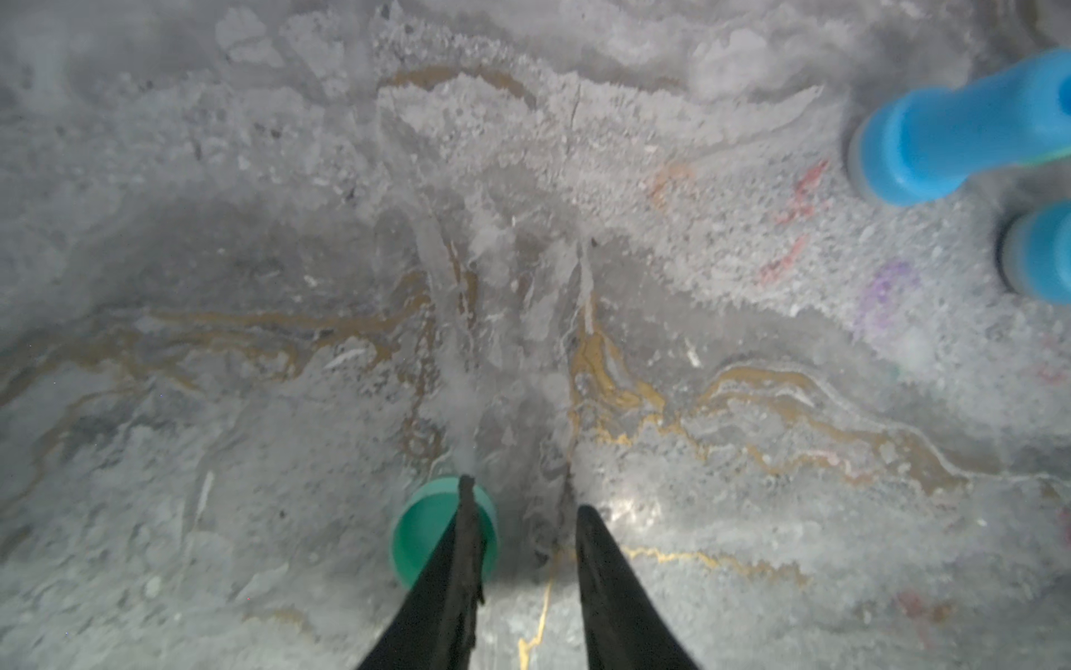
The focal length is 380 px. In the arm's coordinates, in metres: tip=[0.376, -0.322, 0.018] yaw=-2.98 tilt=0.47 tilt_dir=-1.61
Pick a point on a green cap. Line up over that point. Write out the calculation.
Green cap: at (425, 530)
Going straight down, the gripper lands at: (526, 519)
Gap right in the image ≈ -0.025 m
Gap up in the image ≈ 0.000 m
Image right, in the arm's axes = (cos(yaw), sin(yaw)) = (cos(-2.98), sin(-2.98)) = (-0.987, -0.161)
Image up, in the arm's axes = (-sin(yaw), cos(yaw)) = (0.161, -0.987)
Move = gap right × image right + gap up × image up = -0.025 × (-0.987, -0.161) + 0.000 × (0.161, -0.987) = (0.025, 0.004) m
Goal = tip + move = (0.376, -0.322) + (0.025, 0.004) = (0.401, -0.318) m
Length of the move = √(0.025² + 0.004²) = 0.025 m
Lined up before moving (within 0.02 m)? 0.025 ≥ 0.02, so no
